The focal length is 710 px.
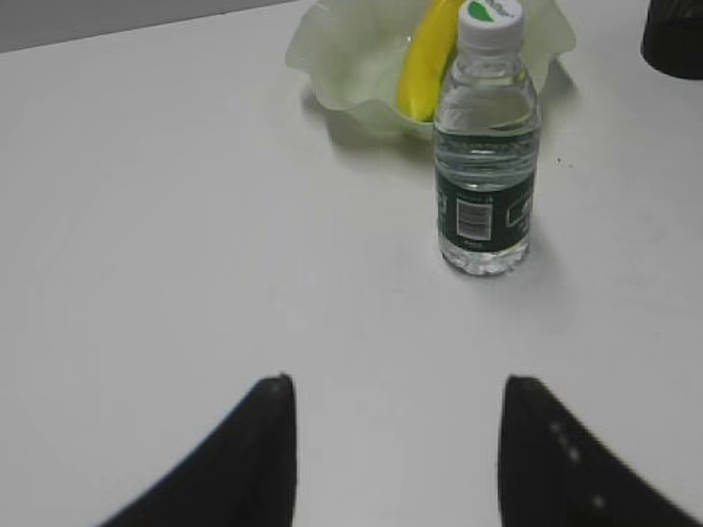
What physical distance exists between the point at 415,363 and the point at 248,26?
0.407 metres

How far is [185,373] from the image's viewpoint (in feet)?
1.410

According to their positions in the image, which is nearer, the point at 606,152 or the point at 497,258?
the point at 497,258

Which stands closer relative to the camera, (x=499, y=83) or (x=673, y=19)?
(x=499, y=83)

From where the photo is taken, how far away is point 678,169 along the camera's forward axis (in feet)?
1.612

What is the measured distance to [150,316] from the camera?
46.0cm

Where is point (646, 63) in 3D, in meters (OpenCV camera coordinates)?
(0.241, -0.163, 0.573)

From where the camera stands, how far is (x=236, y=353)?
1.426 ft

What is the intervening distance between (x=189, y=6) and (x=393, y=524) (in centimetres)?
52.1

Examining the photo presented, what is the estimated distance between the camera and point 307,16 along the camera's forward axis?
575mm

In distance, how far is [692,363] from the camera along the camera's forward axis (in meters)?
0.394

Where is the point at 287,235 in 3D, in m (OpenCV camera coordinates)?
(-0.044, -0.020, 0.493)

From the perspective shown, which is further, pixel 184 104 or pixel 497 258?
pixel 184 104

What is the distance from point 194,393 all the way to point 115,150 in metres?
0.246

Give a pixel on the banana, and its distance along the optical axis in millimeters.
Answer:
[443, 16], 559 millimeters

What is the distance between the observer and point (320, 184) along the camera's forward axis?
0.522 m

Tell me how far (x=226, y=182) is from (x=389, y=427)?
236 millimetres

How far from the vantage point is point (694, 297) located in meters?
0.422

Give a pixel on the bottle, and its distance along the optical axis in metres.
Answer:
(485,146), 0.371 metres
